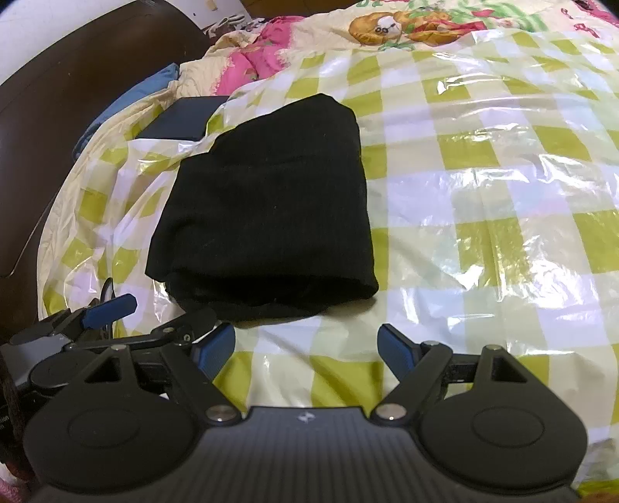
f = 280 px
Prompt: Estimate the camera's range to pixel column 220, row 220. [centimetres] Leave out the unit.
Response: 26.0

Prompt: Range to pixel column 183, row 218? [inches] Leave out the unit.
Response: 10.5

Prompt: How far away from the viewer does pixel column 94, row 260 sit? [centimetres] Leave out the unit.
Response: 42.4

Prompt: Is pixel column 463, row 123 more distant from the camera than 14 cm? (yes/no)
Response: yes

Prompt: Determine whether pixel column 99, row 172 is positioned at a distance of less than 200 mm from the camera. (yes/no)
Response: no

